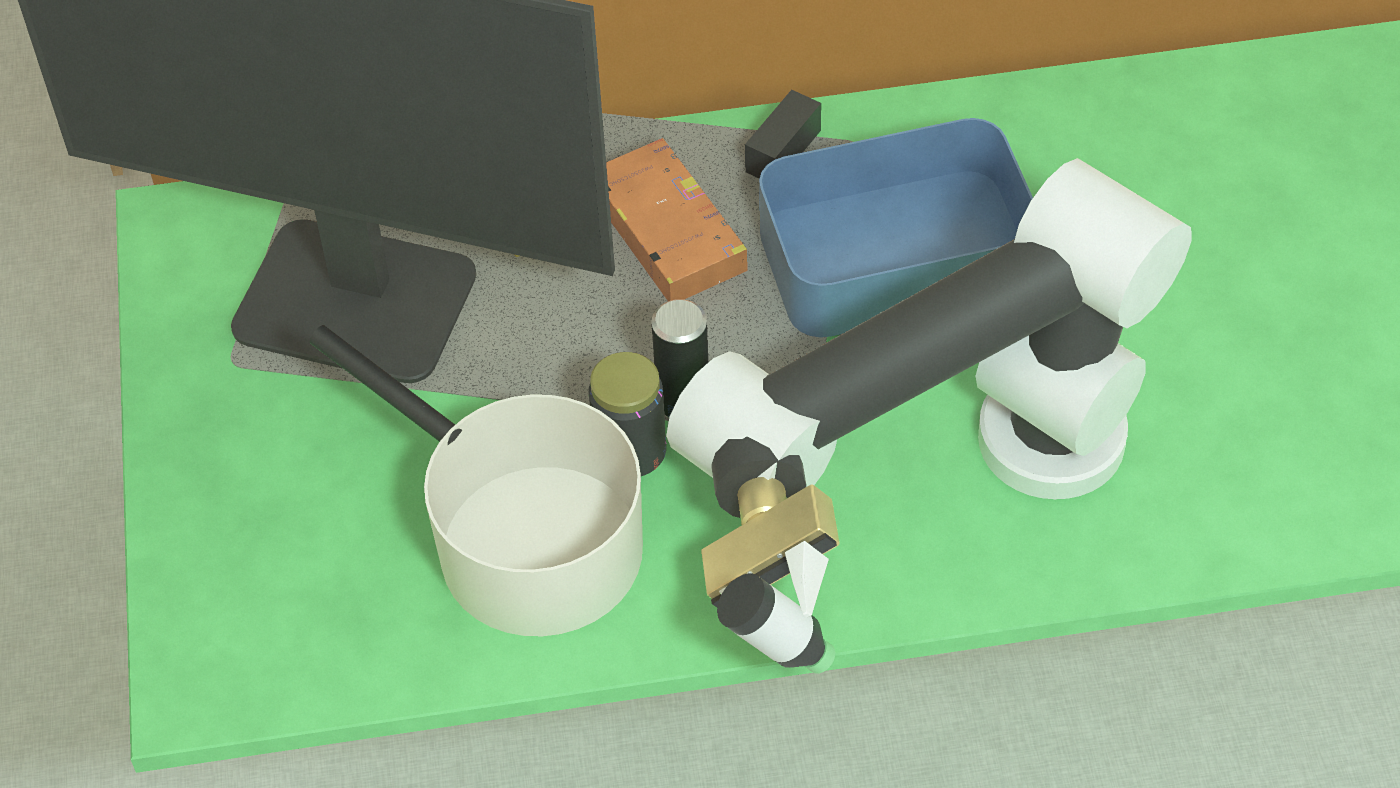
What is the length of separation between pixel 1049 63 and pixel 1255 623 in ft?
2.488

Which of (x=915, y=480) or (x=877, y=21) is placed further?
(x=877, y=21)

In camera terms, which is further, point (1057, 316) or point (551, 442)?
point (551, 442)

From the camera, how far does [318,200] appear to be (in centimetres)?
255.8

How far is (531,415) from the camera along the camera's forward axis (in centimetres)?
248.7

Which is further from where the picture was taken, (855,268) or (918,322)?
(855,268)

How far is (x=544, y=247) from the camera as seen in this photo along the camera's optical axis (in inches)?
98.73

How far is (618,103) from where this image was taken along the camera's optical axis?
3.214m

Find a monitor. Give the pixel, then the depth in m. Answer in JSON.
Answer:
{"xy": [351, 144], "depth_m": 2.471}

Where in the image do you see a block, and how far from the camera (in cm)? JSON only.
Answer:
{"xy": [783, 132], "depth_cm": 275.2}

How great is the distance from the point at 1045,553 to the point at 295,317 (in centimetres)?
79.8

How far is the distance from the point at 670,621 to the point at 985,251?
496 millimetres

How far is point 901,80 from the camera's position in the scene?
3259 mm

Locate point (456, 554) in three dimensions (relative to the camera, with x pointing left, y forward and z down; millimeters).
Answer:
(222, 2372, 146)

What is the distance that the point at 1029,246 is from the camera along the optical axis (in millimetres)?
2346

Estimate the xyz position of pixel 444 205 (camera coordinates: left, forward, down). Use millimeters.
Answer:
(245, 2503, -181)

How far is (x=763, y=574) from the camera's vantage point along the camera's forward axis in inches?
91.19

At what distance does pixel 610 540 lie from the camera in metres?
2.365

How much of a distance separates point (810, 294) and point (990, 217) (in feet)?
0.829
